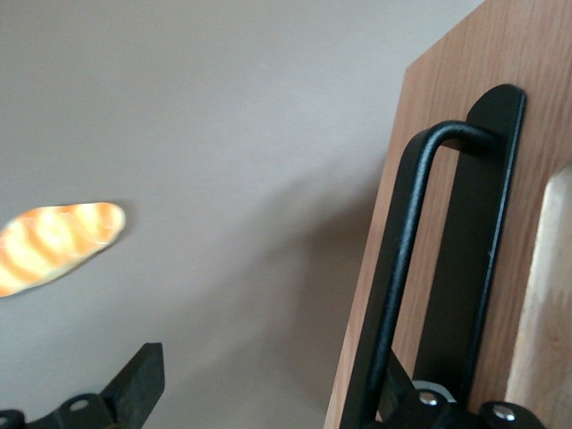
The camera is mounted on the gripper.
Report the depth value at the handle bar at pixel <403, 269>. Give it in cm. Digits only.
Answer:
11.6
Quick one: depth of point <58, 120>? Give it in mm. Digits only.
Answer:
329
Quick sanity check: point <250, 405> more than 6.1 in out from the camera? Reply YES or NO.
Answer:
YES.
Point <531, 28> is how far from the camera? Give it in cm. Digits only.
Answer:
13.7
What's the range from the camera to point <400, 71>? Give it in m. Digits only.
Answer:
0.399
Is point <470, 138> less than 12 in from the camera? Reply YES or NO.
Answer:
YES.
